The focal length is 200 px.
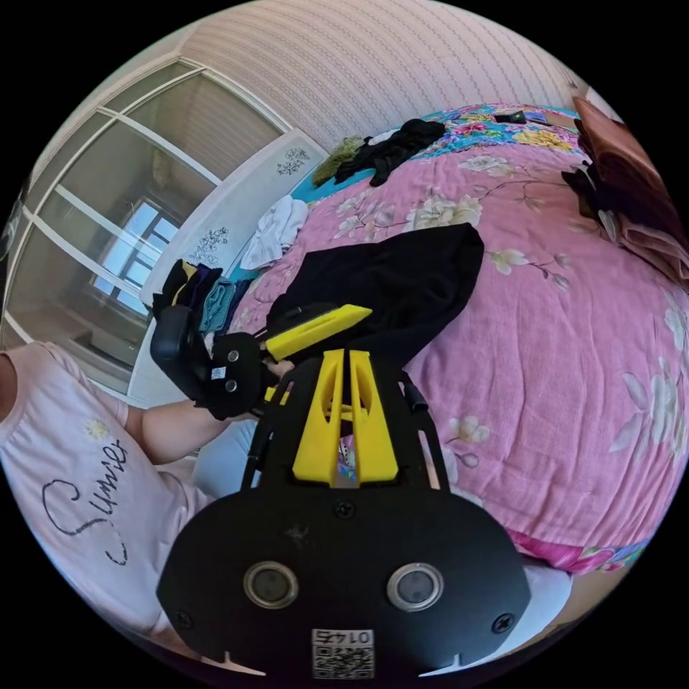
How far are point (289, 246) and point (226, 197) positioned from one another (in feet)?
3.085

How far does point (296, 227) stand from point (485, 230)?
2.295ft

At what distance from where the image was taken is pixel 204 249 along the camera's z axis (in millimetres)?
1006

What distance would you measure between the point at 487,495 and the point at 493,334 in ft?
0.582

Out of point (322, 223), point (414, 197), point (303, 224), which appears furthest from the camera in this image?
point (303, 224)

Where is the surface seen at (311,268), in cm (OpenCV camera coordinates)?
(-9.0, -21.3, 48.5)

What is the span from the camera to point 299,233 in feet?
2.375

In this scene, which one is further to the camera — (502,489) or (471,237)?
(471,237)

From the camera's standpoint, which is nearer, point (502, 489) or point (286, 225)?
point (502, 489)

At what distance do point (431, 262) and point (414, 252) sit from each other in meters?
0.043

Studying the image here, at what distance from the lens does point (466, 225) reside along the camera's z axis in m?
0.241

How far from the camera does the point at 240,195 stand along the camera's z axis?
41.35 inches

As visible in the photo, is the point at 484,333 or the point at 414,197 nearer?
the point at 484,333

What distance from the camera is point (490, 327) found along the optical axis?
201 millimetres

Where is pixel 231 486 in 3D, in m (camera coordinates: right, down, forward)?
(-0.243, 0.287, 0.326)

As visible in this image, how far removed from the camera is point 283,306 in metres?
0.473

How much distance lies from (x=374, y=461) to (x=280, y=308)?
469 millimetres

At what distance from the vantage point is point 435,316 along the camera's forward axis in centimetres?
23.1

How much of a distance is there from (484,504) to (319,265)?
0.541 metres

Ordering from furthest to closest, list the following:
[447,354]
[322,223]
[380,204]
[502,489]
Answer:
[322,223], [380,204], [447,354], [502,489]

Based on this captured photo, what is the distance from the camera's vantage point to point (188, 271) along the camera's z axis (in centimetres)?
64.8

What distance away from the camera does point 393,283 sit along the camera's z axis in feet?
0.969

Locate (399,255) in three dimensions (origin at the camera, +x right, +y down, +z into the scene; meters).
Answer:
(0.091, -0.162, 0.313)
